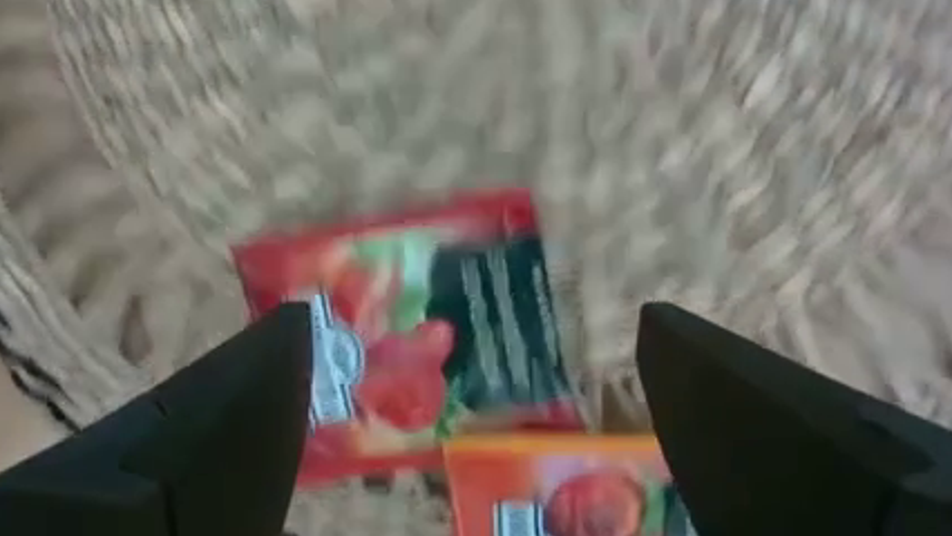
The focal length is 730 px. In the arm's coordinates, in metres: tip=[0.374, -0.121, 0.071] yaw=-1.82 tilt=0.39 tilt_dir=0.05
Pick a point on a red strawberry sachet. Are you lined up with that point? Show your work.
Red strawberry sachet: at (421, 282)
Spot straight below the gripper: (484, 279)
Offset right in the image ≈ -0.016 m
Offset up in the image ≈ -0.001 m
Image right, in the arm's axes = (cos(yaw), sin(yaw)) = (cos(-1.82), sin(-1.82)) = (-0.247, -0.969)
Image up, in the arm's axes = (-sin(yaw), cos(yaw)) = (0.969, -0.247)
Move = offset right * image right + offset up * image up = -0.016 * (-0.247, -0.969) + (-0.001) * (0.969, -0.247) = (0.003, 0.016) m
New position = tip + move = (0.374, -0.121) + (0.003, 0.016) = (0.377, -0.105) m
Distance to move = sqrt(0.003^2 + 0.016^2) = 0.016 m
Lined up (within 0.02 m)? 0.016 < 0.02, so yes
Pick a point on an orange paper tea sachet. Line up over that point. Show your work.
Orange paper tea sachet: at (570, 517)
Spot straight below the gripper: (484, 279)
Offset right in the image ≈ 0.021 m
Offset up in the image ≈ -0.059 m
Image right, in the arm's axes = (cos(yaw), sin(yaw)) = (cos(-1.82), sin(-1.82)) = (-0.247, -0.969)
Image up, in the arm's axes = (-sin(yaw), cos(yaw)) = (0.969, -0.247)
Move = offset right * image right + offset up * image up = 0.021 * (-0.247, -0.969) + (-0.059) * (0.969, -0.247) = (-0.062, -0.006) m
New position = tip + move = (0.374, -0.121) + (-0.062, -0.006) = (0.312, -0.127) m
Distance to move = sqrt((-0.062)^2 + (-0.006)^2) = 0.062 m
Lined up already (within 0.02 m)? 0.062 >= 0.02, so no
